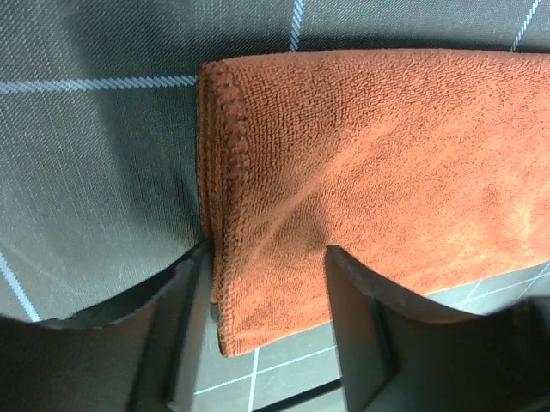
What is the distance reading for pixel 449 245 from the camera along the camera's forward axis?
0.642ft

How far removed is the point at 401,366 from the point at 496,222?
17.5 cm

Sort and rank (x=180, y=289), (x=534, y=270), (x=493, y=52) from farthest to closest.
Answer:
1. (x=534, y=270)
2. (x=493, y=52)
3. (x=180, y=289)

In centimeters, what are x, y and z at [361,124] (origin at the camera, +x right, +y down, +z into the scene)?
(2.7, -2.6, 10.5)

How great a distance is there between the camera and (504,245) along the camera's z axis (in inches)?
8.66

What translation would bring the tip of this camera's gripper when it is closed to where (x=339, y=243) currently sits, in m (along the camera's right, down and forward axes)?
(0.032, -0.002, 0.002)

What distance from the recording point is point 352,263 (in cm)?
11.3

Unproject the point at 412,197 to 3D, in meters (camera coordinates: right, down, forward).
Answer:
(0.062, -0.005, 0.152)

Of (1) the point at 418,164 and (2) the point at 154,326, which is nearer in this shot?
(2) the point at 154,326

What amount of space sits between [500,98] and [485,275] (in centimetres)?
16.4

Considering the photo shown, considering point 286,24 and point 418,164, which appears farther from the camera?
point 418,164

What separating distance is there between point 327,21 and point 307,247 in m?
0.09

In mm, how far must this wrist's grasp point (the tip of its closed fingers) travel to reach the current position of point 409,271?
97

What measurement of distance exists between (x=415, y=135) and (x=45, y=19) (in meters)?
0.12

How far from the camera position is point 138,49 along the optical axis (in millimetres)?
94

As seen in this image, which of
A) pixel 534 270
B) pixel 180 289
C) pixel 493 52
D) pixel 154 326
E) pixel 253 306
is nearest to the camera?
pixel 154 326

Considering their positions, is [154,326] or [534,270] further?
[534,270]

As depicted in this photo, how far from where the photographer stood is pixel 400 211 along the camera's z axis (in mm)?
155

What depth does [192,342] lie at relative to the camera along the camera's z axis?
107 millimetres

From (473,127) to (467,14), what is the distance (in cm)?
4.2

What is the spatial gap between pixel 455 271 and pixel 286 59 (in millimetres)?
191

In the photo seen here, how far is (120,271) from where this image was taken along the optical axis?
0.465ft

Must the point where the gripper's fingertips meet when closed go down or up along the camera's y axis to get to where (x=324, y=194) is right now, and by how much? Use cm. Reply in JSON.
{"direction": "up", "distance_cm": 2.3}

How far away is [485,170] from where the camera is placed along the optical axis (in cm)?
16.1

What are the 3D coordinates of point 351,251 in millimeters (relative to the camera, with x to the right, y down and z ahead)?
(36, 20, 160)

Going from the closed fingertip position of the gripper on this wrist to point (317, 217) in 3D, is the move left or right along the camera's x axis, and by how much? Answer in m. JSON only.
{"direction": "right", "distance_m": 0.020}

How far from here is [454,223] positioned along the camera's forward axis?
0.595ft
